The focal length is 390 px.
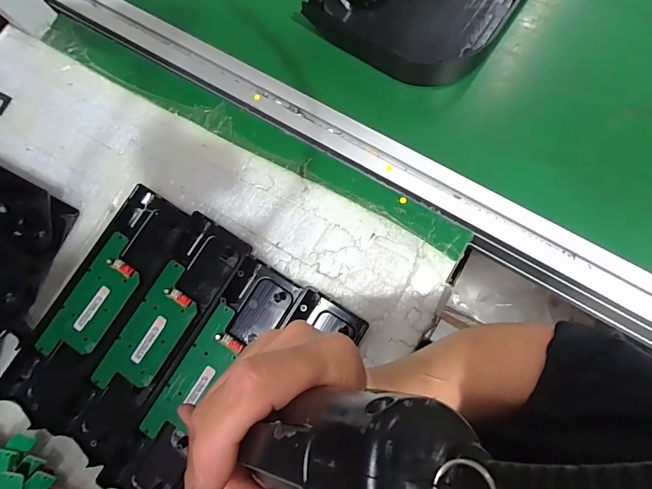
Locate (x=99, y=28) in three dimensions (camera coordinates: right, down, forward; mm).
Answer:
(-283, -271, 493)

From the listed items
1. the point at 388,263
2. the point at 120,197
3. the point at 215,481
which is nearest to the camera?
the point at 215,481

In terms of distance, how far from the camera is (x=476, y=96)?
44.6cm

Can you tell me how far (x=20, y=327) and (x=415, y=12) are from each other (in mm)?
537

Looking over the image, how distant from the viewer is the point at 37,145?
44.8 centimetres

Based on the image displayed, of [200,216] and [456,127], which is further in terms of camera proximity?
[456,127]

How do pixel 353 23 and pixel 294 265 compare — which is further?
pixel 353 23

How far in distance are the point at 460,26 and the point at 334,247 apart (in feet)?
0.945

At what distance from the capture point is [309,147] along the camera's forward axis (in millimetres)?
424

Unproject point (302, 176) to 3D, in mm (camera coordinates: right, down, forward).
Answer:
(-24, -71, 411)

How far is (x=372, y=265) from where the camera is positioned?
388mm

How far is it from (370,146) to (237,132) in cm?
14.8

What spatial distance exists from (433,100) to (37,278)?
467mm

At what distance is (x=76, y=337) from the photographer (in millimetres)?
389

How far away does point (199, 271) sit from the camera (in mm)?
399

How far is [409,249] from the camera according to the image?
386 millimetres

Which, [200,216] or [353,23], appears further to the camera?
[353,23]

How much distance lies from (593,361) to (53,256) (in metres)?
0.493

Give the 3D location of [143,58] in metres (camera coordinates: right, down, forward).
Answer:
(-0.218, -0.222, 0.470)

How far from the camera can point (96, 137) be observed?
442mm

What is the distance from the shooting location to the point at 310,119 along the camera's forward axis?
0.438m

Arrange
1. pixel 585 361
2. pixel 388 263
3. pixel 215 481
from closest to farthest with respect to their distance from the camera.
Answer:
pixel 215 481 → pixel 585 361 → pixel 388 263

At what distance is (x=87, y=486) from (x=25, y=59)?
1.593 feet
